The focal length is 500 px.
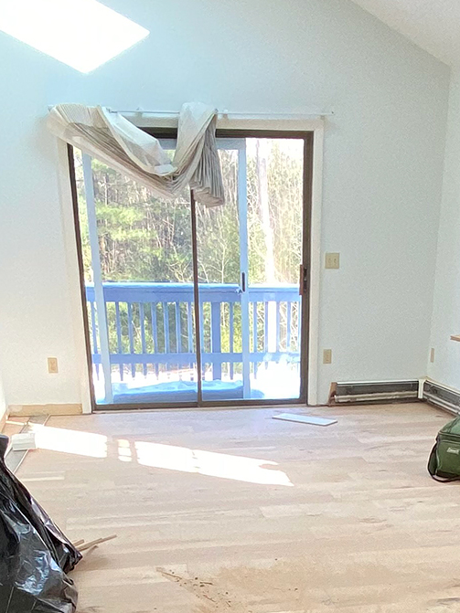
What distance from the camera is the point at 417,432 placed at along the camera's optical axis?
348cm

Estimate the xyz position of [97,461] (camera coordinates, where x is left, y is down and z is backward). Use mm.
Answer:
(806, 946, -2911)

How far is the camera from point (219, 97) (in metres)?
3.67

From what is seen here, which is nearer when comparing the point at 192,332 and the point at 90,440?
the point at 90,440

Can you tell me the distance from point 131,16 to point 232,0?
0.69 meters

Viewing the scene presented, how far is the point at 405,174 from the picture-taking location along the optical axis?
3967mm

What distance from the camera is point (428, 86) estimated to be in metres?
3.93

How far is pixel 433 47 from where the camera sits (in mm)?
3792

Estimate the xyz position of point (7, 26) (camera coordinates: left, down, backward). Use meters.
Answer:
(1.46, -1.81, -3.36)

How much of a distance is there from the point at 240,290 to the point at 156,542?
7.41 feet

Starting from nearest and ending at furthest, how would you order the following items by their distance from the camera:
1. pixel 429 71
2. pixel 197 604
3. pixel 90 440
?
pixel 197 604 → pixel 90 440 → pixel 429 71

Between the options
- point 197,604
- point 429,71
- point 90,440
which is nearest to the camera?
point 197,604

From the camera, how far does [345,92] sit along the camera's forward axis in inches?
150

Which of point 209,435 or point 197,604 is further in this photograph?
point 209,435

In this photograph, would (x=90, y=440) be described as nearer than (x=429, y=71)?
Yes

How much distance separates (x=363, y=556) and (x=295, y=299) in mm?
2441

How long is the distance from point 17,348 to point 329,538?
8.55 ft

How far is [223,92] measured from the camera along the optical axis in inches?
144

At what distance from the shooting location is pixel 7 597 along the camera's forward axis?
4.85ft

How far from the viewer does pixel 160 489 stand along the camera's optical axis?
8.46 ft

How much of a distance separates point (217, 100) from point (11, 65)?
139 centimetres

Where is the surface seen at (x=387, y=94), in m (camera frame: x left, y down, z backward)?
(-1.10, -1.49, -3.87)

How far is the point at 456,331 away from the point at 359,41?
2164mm
